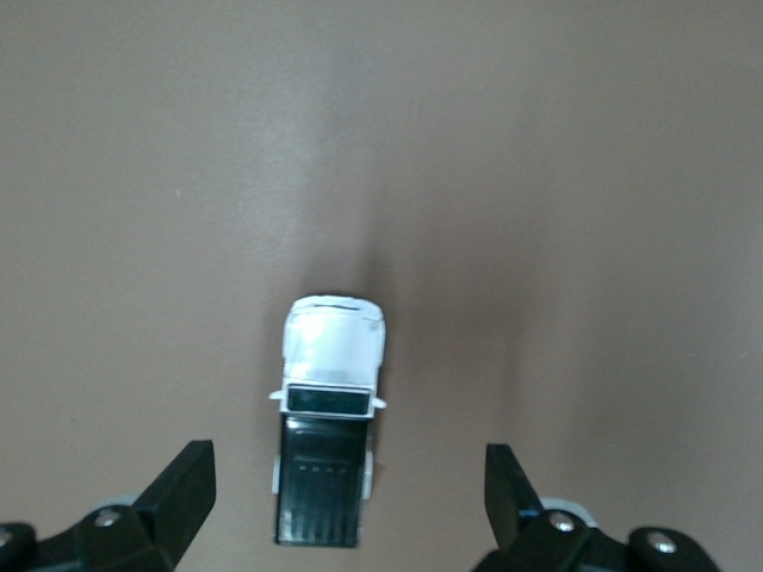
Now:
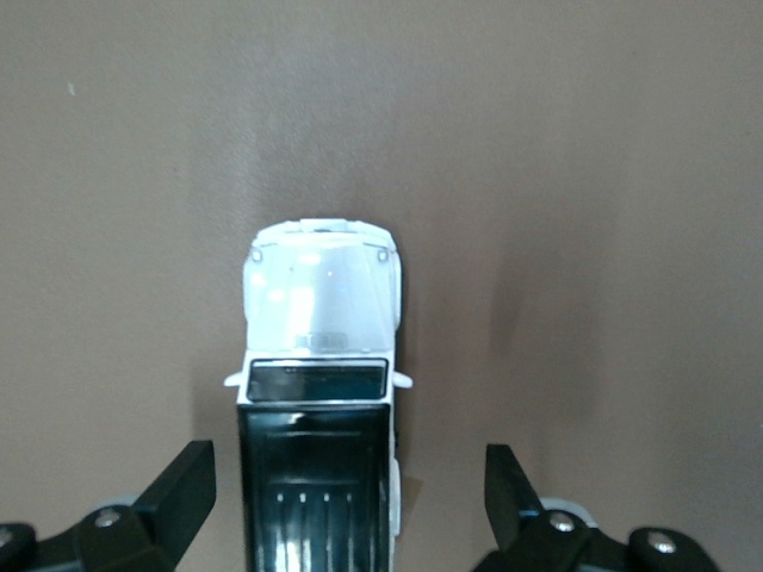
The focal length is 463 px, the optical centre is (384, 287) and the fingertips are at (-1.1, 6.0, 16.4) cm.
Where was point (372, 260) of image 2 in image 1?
[366, 328]
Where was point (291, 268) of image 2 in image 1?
[315, 329]
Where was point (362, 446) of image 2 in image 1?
[353, 441]
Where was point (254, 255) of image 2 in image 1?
[292, 318]
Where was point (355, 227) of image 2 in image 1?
[358, 304]
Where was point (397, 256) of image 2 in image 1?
[383, 323]
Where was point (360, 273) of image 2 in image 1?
[358, 335]
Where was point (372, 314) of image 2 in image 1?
[363, 360]
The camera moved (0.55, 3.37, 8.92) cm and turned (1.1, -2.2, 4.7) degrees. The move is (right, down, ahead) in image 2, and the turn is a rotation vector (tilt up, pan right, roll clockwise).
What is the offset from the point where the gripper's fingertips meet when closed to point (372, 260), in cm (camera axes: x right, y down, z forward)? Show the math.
Match in image 1: (366, 328)
Lens distortion: small
Without the rotation = (366, 328) rotated by (-1.1, 2.2, -4.7) degrees = (388, 338)
Parallax in y = 338 - 260 = 78 px
Pixels from centre = 338 - 287 = 51 px
Depth = (focal length · move down - pixels from centre · move ahead) / parallax = (463 · 3.37 - 51 · 8.92) / 78 = (1560.31 - 454.92) / 78 = 1105.39 / 78 = 14.2 cm
Right of the camera = (x - centre x) · depth / focal length = (372 - 384) · 14.2 / 463 = -0.4 cm
Down from the camera = (y - centre y) · depth / focal length = (260 - 287) · 14.2 / 463 = -0.8 cm
Offset = (right, down, depth) - fingertips = (-0.4, -0.8, 14.2) - (-1.1, 6.0, 16.4) = (0.7, -6.8, -2.2) cm
Is that point where the fingertips would close? no
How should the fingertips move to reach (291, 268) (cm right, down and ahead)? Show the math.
Match in image 1: (315, 329)
Lens distortion: small
Without the rotation = (315, 329) rotated by (-1.1, 2.2, -4.7) degrees = (337, 343)
Parallax in y = 343 - 268 = 75 px
Pixels from centre = 343 - 287 = 56 px
Depth = (focal length · move down - pixels from centre · move ahead) / parallax = (463 · 3.37 - 56 · 8.92) / 75 = (1560.31 - 499.52) / 75 = 1060.79 / 75 = 14.1 cm
Right of the camera = (x - centre x) · depth / focal length = (291 - 384) · 14.1 / 463 = -2.8 cm
Down from the camera = (y - centre y) · depth / focal length = (268 - 287) · 14.1 / 463 = -0.6 cm
Offset = (right, down, depth) - fingertips = (-2.8, -0.6, 14.1) - (-1.1, 6.0, 16.4) = (-1.7, -6.6, -2.3) cm
Is that point where the fingertips would close? no
